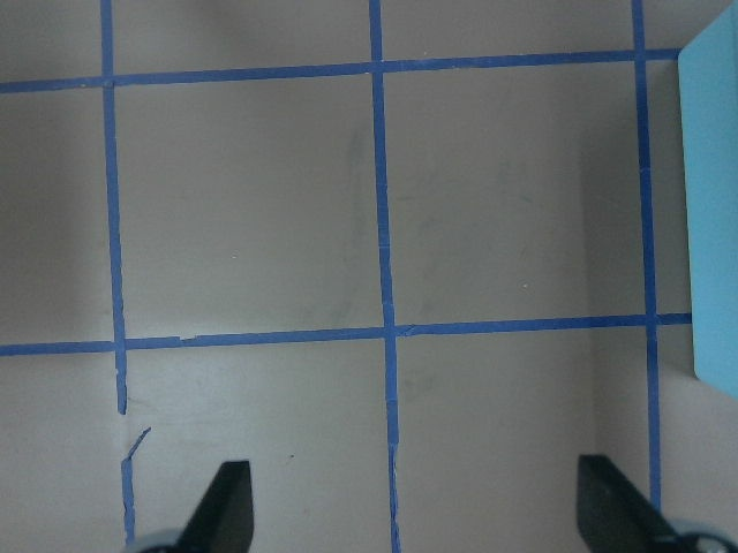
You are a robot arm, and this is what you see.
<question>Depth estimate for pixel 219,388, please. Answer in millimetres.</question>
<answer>491 millimetres.</answer>
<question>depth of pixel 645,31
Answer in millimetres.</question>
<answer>481 millimetres.</answer>
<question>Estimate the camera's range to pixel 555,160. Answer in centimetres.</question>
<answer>48.4 centimetres.</answer>
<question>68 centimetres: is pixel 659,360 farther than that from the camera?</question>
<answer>No.</answer>
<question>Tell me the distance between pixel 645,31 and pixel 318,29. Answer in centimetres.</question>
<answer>29.6 centimetres.</answer>
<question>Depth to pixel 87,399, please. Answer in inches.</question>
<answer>19.3 inches.</answer>
